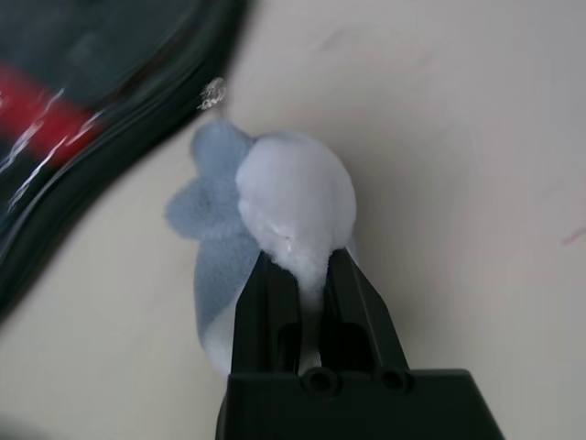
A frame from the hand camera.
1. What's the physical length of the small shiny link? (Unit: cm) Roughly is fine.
Around 2 centimeters
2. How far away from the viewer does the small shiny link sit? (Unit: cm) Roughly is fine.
Around 18 centimeters
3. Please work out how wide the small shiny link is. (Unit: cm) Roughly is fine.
Around 1 centimeter
